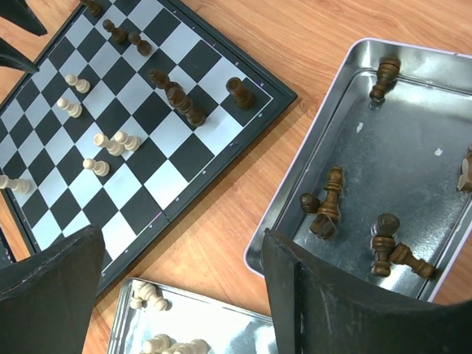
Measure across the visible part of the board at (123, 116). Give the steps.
True size ≈ 31.1 cm
Endpoints: (18, 222), (212, 28)
Size in pixels = sqrt((212 - 18)^2 + (222 - 28)^2) = 274 px
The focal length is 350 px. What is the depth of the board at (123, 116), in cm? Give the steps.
Distance from the camera = focal length * true size / size in pixels = 350 * 31.1 / 274 = 39.7 cm
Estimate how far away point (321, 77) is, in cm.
31.0
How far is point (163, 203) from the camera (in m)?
0.33
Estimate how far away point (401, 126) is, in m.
0.27
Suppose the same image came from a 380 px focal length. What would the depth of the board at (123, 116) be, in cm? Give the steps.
Distance from the camera = focal length * true size / size in pixels = 380 * 31.1 / 274 = 43.1 cm
